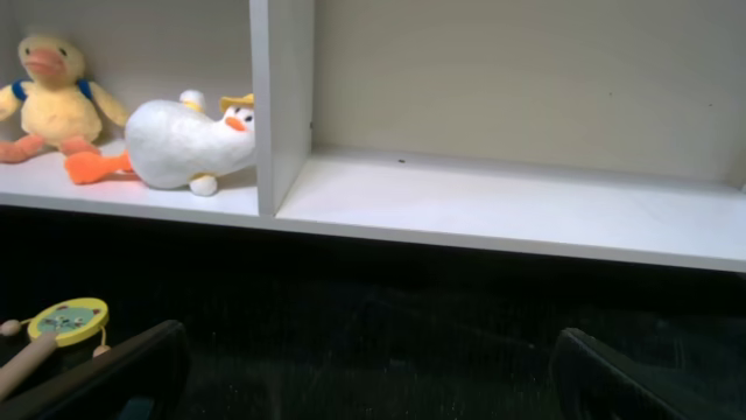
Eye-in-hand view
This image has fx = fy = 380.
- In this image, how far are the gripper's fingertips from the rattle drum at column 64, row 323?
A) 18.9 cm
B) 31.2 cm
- B
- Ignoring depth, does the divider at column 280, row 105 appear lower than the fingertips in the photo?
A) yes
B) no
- B
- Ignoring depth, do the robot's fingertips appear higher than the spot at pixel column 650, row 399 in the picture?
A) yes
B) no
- A
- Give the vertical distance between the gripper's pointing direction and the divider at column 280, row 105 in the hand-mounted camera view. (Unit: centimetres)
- up 0.5 cm
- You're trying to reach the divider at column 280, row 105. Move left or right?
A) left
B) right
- A
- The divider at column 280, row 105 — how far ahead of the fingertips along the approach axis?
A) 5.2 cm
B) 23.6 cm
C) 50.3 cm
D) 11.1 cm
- B
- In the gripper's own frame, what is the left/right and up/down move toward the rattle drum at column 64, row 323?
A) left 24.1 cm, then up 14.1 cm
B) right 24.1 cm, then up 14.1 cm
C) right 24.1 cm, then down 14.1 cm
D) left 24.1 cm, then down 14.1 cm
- D
